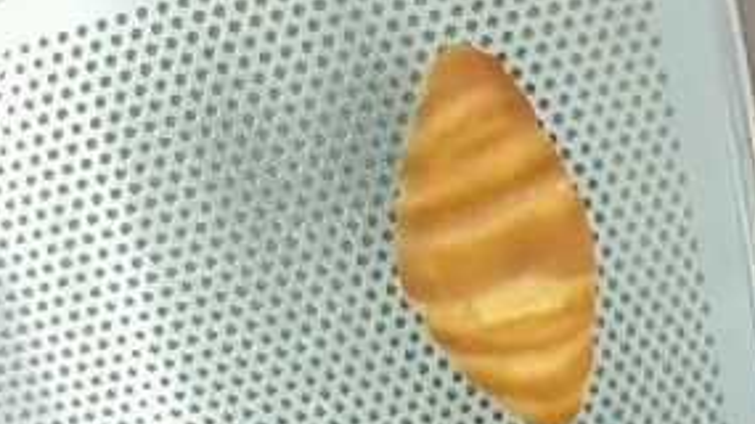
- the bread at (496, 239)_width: 6.8 centimeters.
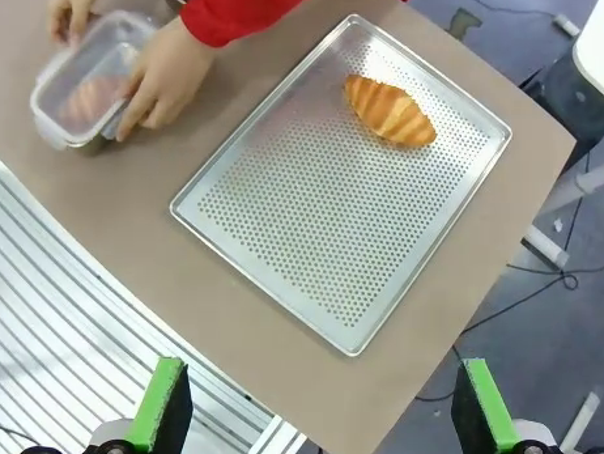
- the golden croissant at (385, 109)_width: 6.7 centimeters.
